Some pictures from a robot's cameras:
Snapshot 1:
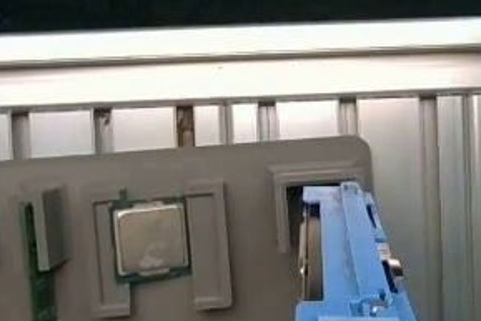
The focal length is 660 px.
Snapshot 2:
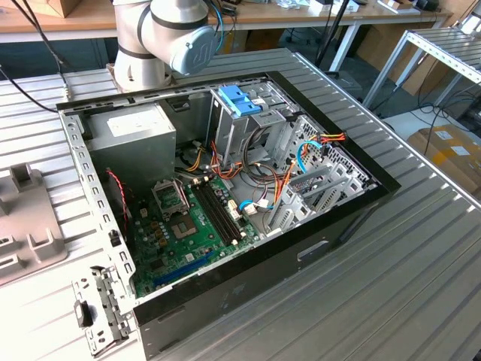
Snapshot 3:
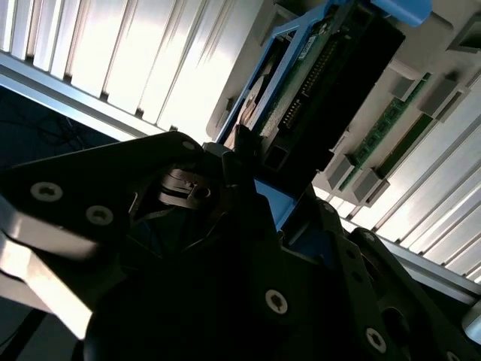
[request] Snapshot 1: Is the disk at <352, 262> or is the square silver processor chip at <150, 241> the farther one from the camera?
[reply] the square silver processor chip
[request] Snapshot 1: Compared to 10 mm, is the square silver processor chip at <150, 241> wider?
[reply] yes
